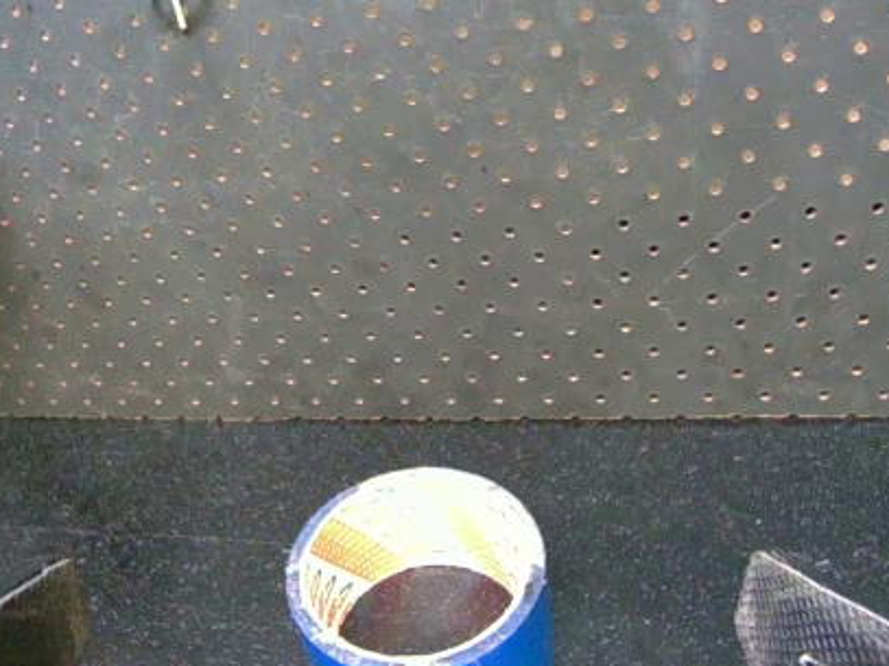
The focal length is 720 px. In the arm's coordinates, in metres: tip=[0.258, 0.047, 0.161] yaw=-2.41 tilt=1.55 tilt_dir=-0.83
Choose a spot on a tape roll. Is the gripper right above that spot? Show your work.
Tape roll: pixel (418, 557)
Where the gripper would land: below the image
Gap right in the image ~ -0.023 m
Gap up in the image ~ 0.146 m
Image right, in the arm's axes = (cos(yaw), sin(yaw)) = (cos(-2.41), sin(-2.41)) = (-0.744, -0.668)
Image up, in the arm's axes = (-sin(yaw), cos(yaw)) = (0.668, -0.744)
Move = gap right * image right + gap up * image up = -0.023 * (-0.744, -0.668) + 0.146 * (0.668, -0.744) = (0.115, -0.093) m
Target = tip + move = (0.258, 0.047) + (0.115, -0.093) = (0.373, -0.046) m
Distance to move = sqrt(0.115**2 + (-0.093)**2) = 0.148 m
Lined up (within 0.02 m)? 0.148 >= 0.02, so no
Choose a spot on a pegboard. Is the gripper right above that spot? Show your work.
Pegboard: pixel (649, 184)
Where the gripper would land: below the image
Gap right in the image ~ 0.095 m
Gap up in the image ~ 0.236 m
Image right, in the arm's axes = (cos(yaw), sin(yaw)) = (cos(-2.41), sin(-2.41)) = (-0.744, -0.668)
Image up, in the arm's axes = (-sin(yaw), cos(yaw)) = (0.668, -0.744)
Move = gap right * image right + gap up * image up = 0.095 * (-0.744, -0.668) + 0.236 * (0.668, -0.744) = (0.087, -0.239) m
Target = tip + move = (0.258, 0.047) + (0.087, -0.239) = (0.345, -0.192) m
Distance to move = sqrt(0.087**2 + (-0.239)**2) = 0.254 m
Lined up (within 0.02 m)? 0.254 >= 0.02, so no
